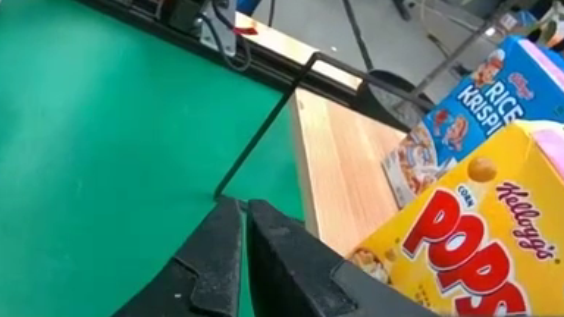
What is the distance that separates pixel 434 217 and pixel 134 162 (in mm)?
306

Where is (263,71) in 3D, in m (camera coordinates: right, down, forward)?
(-0.027, -0.120, 0.653)

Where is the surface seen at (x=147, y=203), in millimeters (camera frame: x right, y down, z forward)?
(-120, 40, 412)

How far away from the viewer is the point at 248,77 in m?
0.651

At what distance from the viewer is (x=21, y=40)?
0.460 m

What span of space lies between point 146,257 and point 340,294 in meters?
0.336

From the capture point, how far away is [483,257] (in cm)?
17.9

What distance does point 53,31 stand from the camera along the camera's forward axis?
0.496m

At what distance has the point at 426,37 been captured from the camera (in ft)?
11.433

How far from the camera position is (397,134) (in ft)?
1.352

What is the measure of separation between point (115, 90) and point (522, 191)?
41.4 centimetres

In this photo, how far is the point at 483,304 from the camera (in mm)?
175

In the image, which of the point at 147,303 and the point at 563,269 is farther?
the point at 563,269

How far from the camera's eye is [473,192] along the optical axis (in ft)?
0.623

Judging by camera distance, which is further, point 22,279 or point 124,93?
point 124,93

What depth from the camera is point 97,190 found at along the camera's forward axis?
0.391 meters

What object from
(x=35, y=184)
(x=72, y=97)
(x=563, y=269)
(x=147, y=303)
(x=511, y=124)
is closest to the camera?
(x=147, y=303)

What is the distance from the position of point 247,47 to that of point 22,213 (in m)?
0.397

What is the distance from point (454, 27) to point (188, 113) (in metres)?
3.361

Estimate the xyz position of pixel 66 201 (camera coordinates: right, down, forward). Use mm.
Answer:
(-174, 35, 366)

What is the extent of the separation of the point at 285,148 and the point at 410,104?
0.163m

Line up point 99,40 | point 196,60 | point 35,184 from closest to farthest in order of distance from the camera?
1. point 35,184
2. point 99,40
3. point 196,60

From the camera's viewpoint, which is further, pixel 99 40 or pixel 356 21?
pixel 356 21
